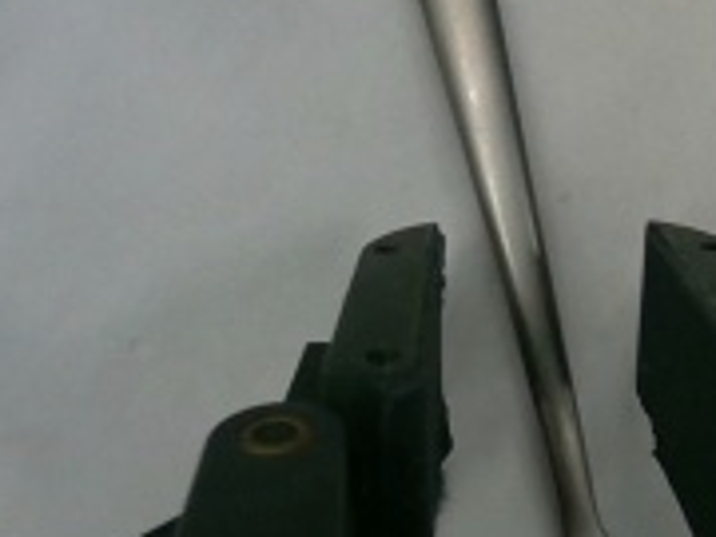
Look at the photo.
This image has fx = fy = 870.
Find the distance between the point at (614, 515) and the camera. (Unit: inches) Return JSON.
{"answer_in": 5}
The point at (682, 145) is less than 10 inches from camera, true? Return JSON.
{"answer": true}
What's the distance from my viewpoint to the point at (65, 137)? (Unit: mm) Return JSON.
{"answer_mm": 129}
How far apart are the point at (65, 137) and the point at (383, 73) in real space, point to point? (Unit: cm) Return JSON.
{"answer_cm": 5}
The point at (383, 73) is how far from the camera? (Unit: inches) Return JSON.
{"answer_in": 5}
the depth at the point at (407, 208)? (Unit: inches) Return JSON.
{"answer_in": 5}
